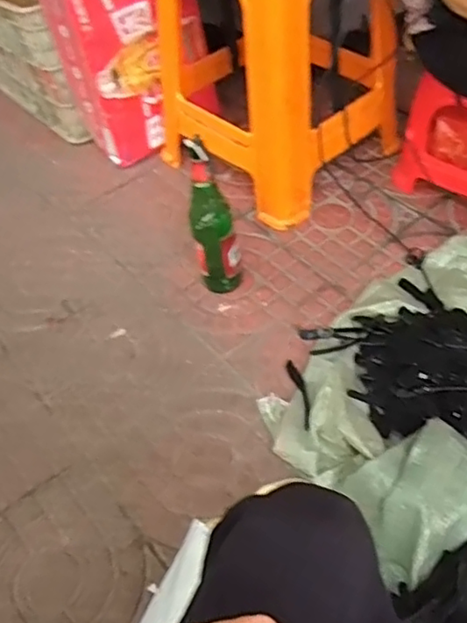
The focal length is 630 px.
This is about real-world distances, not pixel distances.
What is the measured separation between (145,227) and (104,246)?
8.1 cm

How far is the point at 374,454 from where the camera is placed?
0.800 meters

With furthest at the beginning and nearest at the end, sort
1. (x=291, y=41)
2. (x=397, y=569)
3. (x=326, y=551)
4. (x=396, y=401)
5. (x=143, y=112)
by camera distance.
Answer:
(x=143, y=112) > (x=291, y=41) > (x=396, y=401) > (x=397, y=569) > (x=326, y=551)

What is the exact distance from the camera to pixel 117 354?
1.008m

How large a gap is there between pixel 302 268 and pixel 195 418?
0.343 m

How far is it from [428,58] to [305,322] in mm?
445

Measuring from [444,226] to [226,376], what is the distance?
50.1 centimetres

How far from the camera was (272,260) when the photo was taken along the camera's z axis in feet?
3.695

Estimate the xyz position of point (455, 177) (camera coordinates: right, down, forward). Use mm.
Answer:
(384, -231, 1071)

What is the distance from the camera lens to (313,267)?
1.107 metres

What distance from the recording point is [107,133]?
1.293m

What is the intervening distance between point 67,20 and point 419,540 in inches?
39.79

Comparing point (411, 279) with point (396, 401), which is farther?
point (411, 279)

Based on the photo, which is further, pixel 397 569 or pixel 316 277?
pixel 316 277

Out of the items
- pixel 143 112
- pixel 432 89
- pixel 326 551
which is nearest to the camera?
pixel 326 551

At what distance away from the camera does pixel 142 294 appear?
3.579 feet

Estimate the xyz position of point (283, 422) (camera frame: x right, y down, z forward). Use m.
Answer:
(0.071, 0.157, 0.890)

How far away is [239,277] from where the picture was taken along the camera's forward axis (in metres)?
1.079

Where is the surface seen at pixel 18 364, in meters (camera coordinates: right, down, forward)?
(-0.333, 0.083, 1.011)

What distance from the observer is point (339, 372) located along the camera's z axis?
0.900 m

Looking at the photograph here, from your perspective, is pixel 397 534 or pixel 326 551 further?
pixel 397 534

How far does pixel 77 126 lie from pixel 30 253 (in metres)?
0.366

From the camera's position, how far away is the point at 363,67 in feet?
3.543
